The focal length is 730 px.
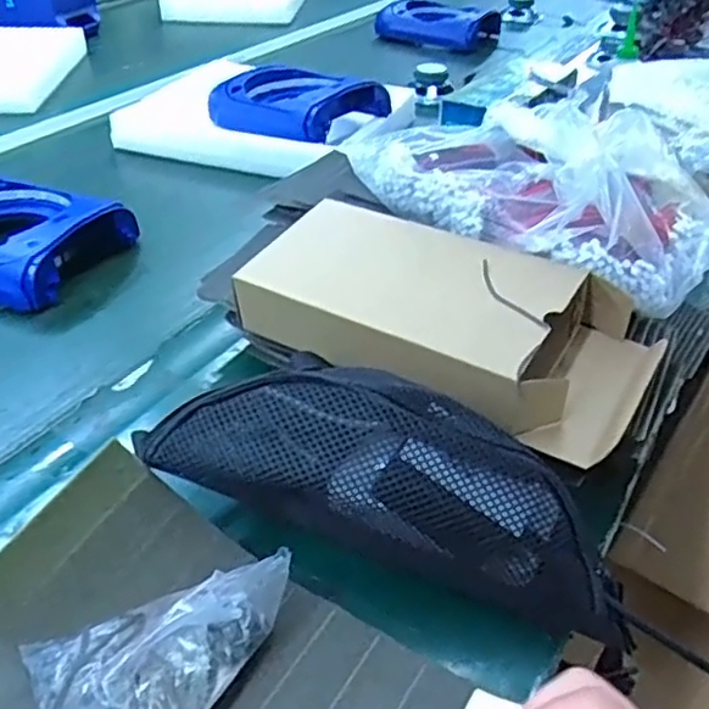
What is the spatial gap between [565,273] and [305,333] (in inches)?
7.50

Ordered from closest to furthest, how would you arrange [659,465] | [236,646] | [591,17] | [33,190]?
[236,646], [33,190], [659,465], [591,17]

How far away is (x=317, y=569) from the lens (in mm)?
441

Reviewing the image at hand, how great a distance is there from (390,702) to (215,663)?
9.3 cm

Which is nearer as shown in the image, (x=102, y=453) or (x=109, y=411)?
(x=102, y=453)

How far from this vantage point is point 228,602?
1.218 ft

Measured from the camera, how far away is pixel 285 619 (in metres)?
0.41

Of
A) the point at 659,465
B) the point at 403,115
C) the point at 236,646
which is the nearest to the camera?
the point at 236,646

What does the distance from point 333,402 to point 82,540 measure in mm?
164

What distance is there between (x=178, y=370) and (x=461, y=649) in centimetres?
32.9

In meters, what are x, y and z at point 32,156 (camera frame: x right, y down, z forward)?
(-0.414, -0.255, 0.934)

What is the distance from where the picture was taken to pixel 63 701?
13.28 inches

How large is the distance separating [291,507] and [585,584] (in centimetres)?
17.3

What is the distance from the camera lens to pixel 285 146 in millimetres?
900

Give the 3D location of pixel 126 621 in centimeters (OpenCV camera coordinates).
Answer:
(-11.6, 13.6, 36.9)

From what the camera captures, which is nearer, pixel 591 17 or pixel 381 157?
pixel 381 157

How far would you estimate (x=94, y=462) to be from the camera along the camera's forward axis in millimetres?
421

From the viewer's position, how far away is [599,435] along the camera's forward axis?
1.506 ft

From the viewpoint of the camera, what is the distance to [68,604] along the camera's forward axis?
40.9 cm

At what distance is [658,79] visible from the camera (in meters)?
0.76

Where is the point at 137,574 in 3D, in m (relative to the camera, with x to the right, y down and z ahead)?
(-0.128, 0.129, 0.427)

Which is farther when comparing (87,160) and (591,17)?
(591,17)

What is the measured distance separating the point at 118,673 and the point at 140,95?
32.65 inches
